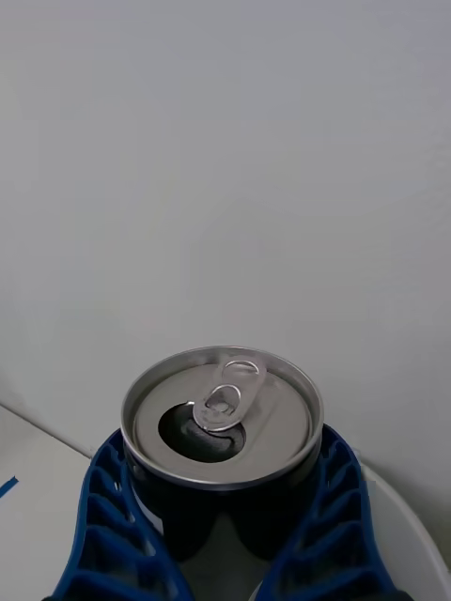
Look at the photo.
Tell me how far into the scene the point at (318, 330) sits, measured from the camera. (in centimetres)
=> Its depth is about 22.6 centimetres.
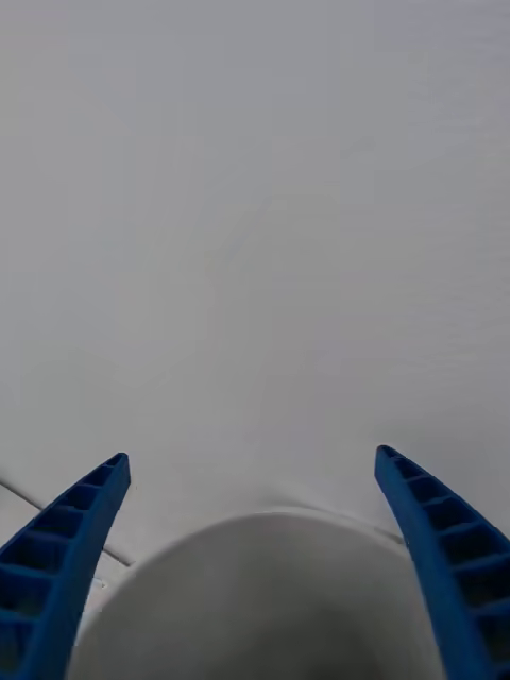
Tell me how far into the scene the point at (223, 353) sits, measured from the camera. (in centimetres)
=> Its depth is about 23.4 centimetres.
